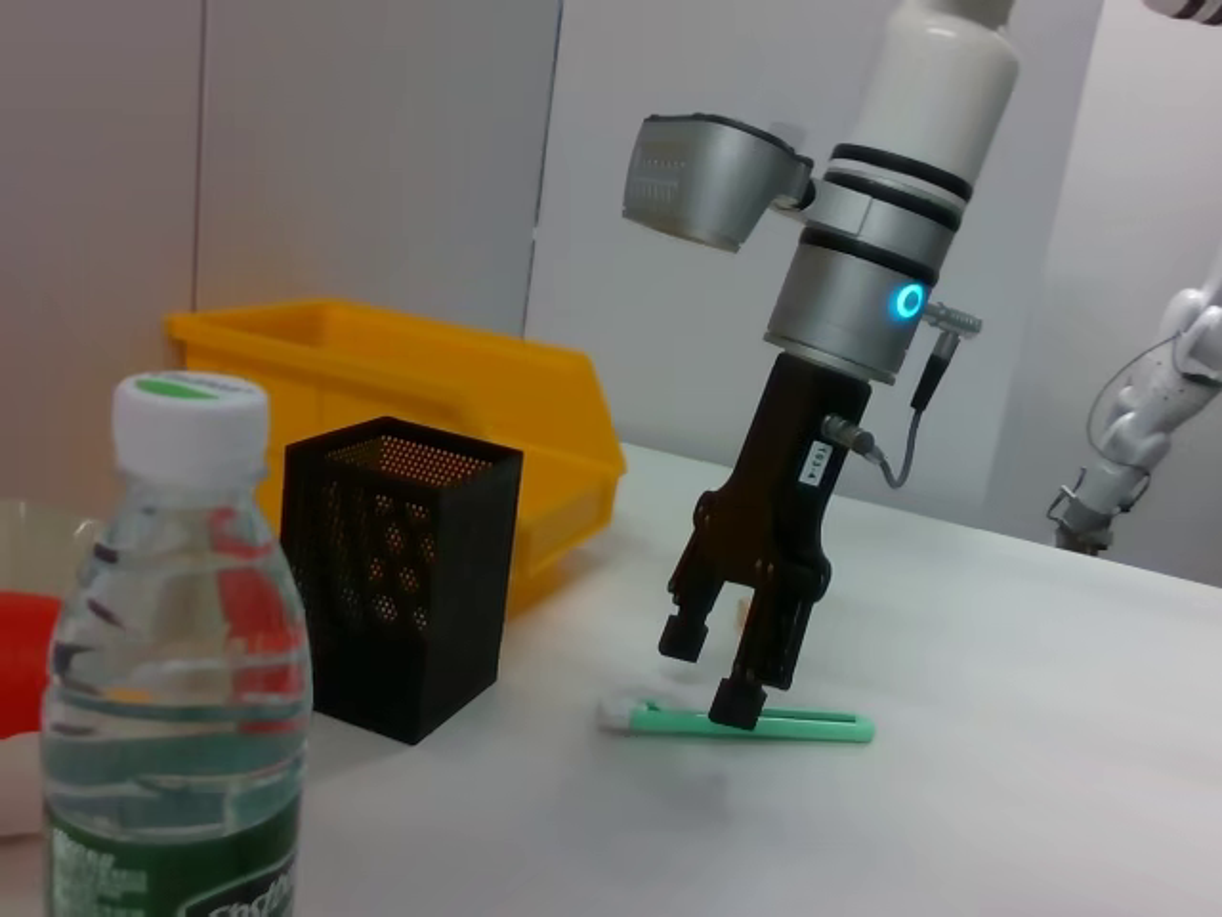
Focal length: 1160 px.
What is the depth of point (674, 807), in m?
0.45
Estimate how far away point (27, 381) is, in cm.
54.0
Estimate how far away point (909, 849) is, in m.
0.44
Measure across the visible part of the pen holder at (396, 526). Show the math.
Physical size ≈ 13.3 cm
Edge pixels: (373, 730), (408, 424)
Size in pixels = √((408 − 373)² + (730 − 424)²) = 308 px
